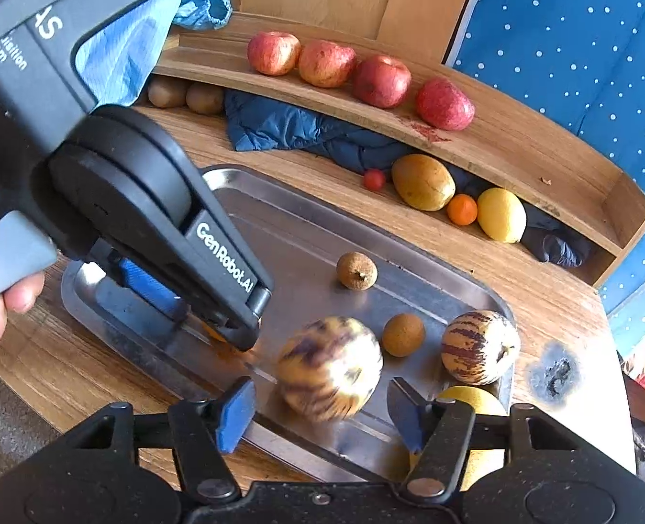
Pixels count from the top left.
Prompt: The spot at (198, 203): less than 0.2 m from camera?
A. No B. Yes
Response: B. Yes

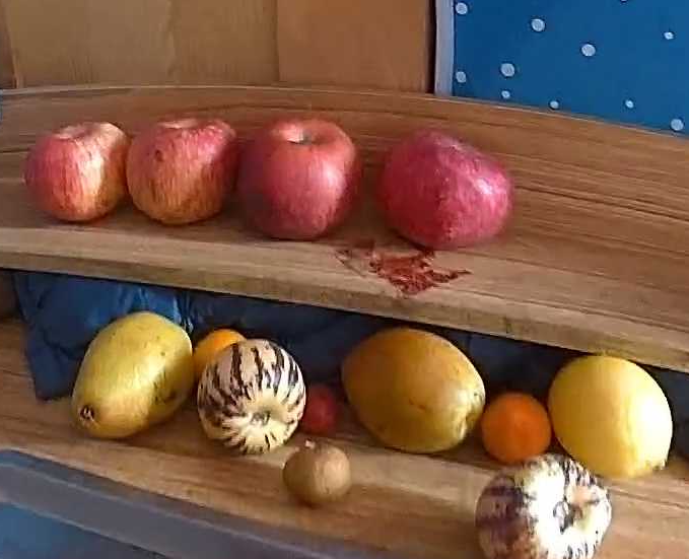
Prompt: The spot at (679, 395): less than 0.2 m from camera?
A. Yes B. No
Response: B. No

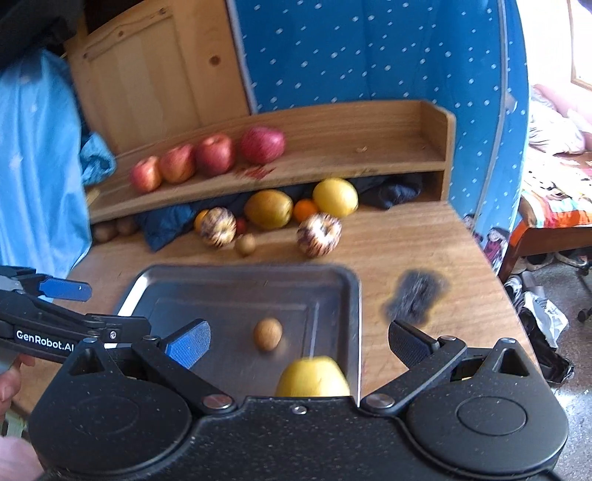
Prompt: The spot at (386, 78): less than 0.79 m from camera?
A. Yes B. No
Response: A. Yes

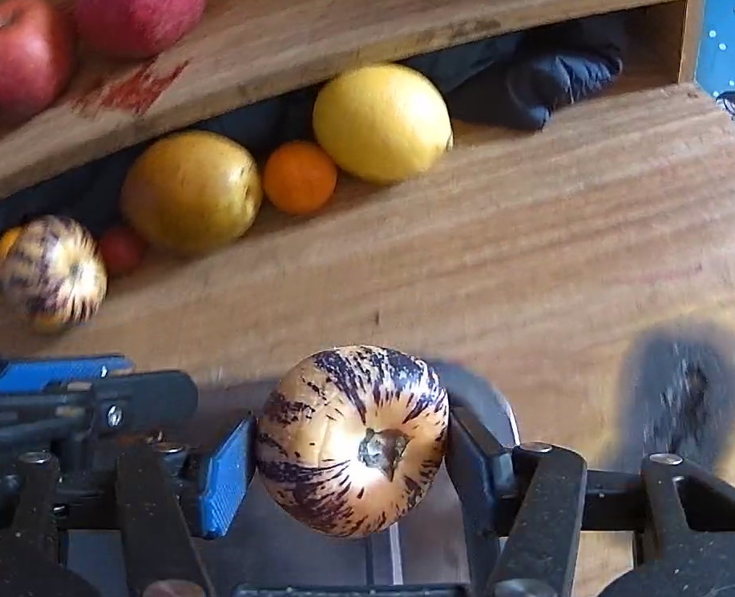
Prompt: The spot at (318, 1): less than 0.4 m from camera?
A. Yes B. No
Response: A. Yes

